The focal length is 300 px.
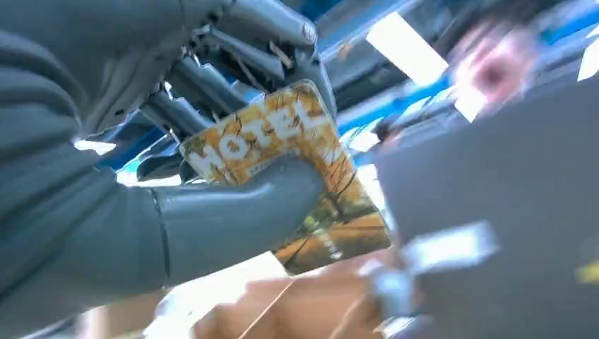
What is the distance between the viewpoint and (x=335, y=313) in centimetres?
24.4

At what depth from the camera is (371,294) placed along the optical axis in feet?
0.746

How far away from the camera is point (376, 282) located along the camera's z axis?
9.45 inches

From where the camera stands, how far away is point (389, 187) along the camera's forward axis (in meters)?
0.289

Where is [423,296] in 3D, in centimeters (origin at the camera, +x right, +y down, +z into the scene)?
(11.4, 12.0, 28.8)

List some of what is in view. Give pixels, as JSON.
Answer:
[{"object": "card", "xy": [344, 186]}]

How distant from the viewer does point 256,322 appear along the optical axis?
263 mm

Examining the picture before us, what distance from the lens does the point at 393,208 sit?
29.0 cm

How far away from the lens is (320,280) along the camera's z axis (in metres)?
0.270

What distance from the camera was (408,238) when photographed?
0.287 metres

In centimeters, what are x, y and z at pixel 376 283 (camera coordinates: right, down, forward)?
(5.7, 9.0, 24.0)
